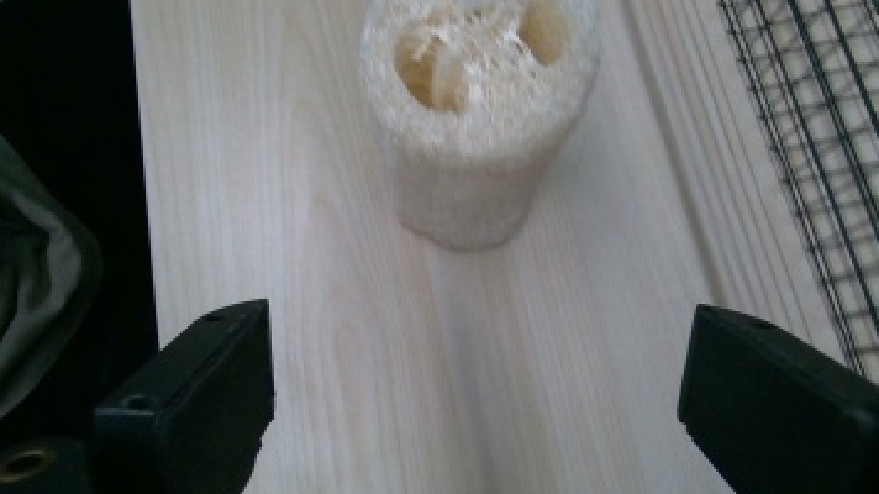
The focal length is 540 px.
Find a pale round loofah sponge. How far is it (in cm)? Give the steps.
Location: (477, 60)
Opposite edges: (379, 121), (574, 121)
Apparent size = 574 - 379 = 195 px
Physical size ≈ 4.8 cm
Distance = focal length * physical size / apparent size = 540 * 4.8 / 195 = 13.3 cm
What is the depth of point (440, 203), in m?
0.165
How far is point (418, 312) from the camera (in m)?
0.203
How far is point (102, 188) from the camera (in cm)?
32.6
